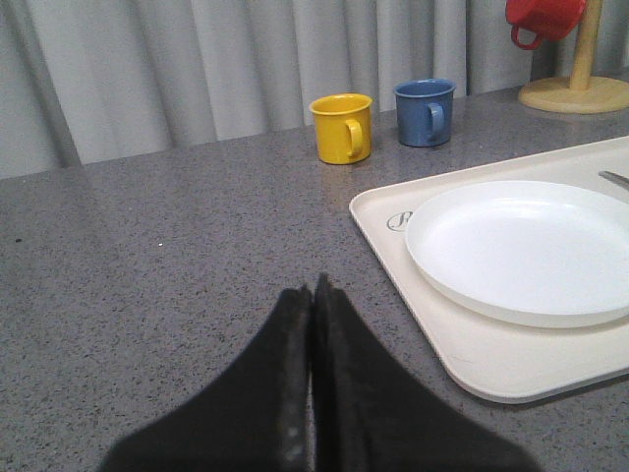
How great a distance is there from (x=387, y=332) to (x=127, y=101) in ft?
1.737

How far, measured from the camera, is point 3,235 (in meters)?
0.537

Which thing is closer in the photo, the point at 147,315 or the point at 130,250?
the point at 147,315

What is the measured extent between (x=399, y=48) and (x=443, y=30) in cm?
7.2

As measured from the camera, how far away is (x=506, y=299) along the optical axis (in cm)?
34.2

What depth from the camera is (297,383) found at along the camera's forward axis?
7.8 centimetres

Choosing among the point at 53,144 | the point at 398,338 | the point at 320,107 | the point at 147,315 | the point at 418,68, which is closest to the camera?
the point at 398,338

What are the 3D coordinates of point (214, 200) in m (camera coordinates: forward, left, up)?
(0.552, 0.115, 0.016)

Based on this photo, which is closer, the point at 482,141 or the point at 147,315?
the point at 147,315

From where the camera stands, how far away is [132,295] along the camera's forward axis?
40.4 cm

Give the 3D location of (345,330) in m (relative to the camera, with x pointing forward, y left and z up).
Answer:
(0.096, -0.006, -0.023)

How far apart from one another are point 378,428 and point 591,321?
0.288 metres

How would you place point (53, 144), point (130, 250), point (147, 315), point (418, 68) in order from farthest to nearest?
point (418, 68) → point (53, 144) → point (130, 250) → point (147, 315)

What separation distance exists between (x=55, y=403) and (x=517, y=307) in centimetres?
31.1

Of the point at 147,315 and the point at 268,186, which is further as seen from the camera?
the point at 268,186

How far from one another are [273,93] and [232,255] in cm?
37.0

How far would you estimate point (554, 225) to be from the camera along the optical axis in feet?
1.361

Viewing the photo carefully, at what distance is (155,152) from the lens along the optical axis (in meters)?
0.723

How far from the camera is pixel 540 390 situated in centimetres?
26.4

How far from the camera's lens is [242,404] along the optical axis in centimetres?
6.9

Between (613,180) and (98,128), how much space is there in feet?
2.114

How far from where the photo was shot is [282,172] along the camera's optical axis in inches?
23.68

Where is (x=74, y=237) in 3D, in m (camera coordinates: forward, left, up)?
(0.511, 0.254, -0.025)
